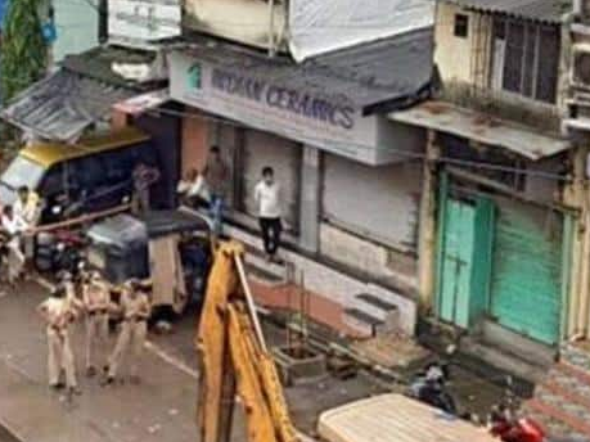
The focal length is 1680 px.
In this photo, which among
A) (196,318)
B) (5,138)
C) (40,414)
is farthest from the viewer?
(5,138)

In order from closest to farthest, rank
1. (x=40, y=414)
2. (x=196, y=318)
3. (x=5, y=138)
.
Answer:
(x=40, y=414)
(x=196, y=318)
(x=5, y=138)

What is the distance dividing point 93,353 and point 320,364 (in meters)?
3.03

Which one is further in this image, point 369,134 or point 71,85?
point 71,85

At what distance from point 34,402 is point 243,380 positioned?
6.86 metres

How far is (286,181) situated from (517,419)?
7129 mm

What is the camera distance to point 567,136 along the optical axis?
65.2 feet

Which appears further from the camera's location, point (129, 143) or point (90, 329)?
point (129, 143)

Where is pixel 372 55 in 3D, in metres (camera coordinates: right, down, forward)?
(1.06, -2.30, 23.74)

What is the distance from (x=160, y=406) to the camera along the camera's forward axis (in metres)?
20.7

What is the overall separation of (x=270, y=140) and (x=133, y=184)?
2.92 m

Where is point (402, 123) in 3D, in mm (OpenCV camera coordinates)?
(1373, -1245, 21960)

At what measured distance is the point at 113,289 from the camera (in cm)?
2220

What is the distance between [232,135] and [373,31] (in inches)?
112

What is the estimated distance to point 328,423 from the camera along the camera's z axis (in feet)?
42.7

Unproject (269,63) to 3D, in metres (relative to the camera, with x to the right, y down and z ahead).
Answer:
(-0.38, -2.24, 24.09)

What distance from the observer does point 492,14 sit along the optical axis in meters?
20.8

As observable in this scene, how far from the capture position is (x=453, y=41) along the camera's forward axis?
2148cm

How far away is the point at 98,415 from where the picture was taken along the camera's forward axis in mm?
20451

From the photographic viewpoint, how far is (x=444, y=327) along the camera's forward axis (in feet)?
73.2

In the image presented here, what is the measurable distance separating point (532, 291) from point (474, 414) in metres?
1.88

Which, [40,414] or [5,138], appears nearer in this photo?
[40,414]

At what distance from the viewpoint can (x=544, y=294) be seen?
21.2 meters
